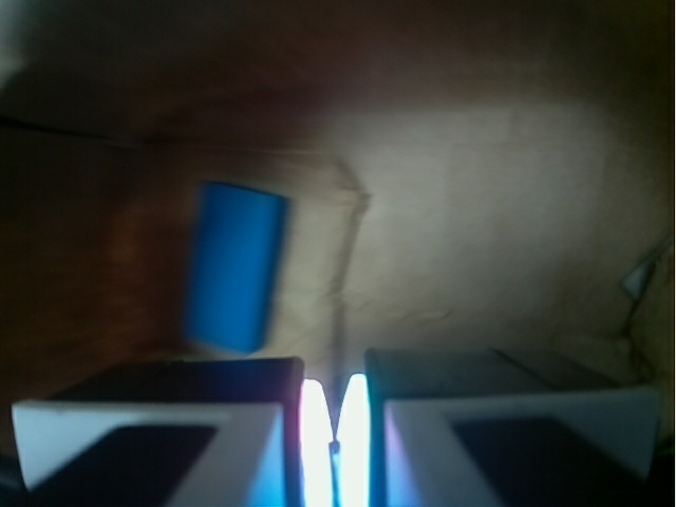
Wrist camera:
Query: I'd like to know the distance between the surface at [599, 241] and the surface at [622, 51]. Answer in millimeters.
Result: About 63 millimeters apart.
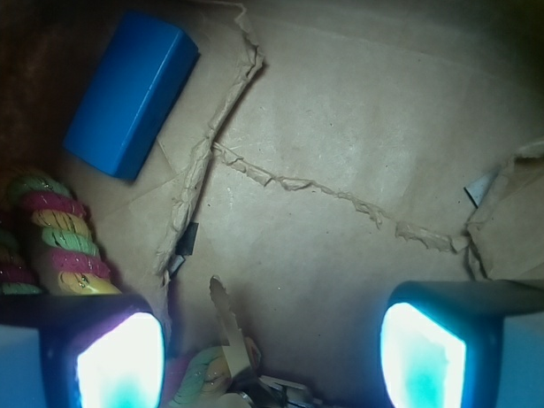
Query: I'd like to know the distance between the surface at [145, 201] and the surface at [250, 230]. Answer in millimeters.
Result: About 46 millimeters apart.
